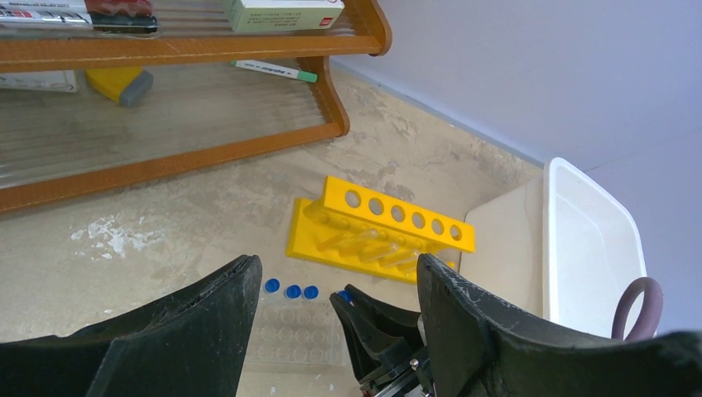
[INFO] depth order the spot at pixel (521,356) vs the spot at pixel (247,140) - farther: The spot at pixel (247,140).
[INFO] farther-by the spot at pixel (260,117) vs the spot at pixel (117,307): 0.145 m.
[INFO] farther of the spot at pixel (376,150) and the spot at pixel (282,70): The spot at pixel (376,150).
